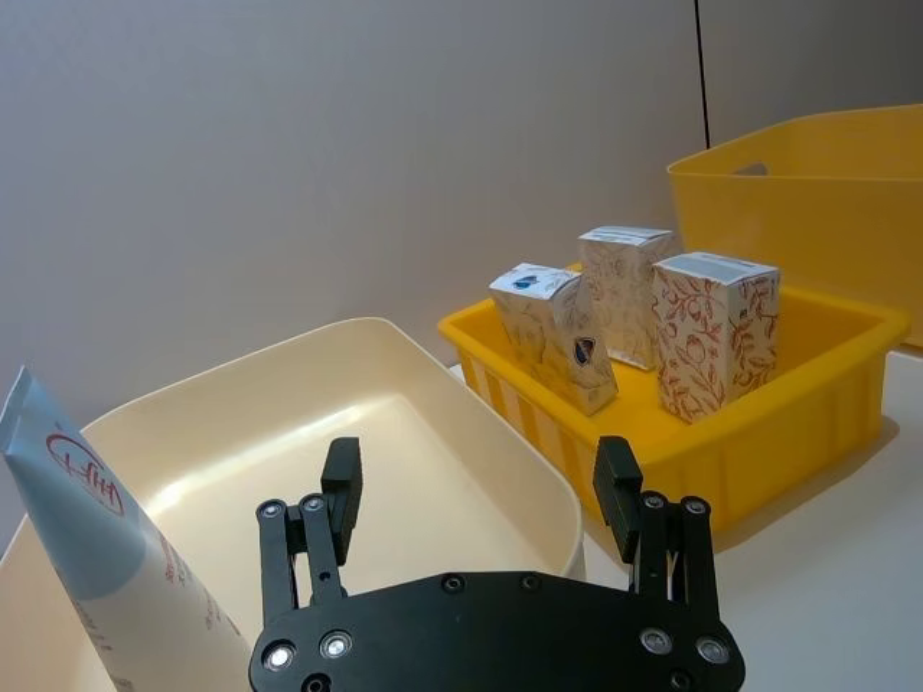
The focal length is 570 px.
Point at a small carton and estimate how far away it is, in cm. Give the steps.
Pixel: (716, 303)
Edge pixels: (658, 337), (775, 337)
Apparent size = 775 - 658 = 117 px
Actual size: about 6.5 cm
Distance from the camera = focal length * actual size / apparent size = 570 * 6.5 / 117 = 31.7 cm
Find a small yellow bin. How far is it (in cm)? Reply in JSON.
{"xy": [815, 195], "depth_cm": 37.6}
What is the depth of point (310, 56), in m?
0.411
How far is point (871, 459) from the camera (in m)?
0.297
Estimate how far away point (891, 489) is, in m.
0.278
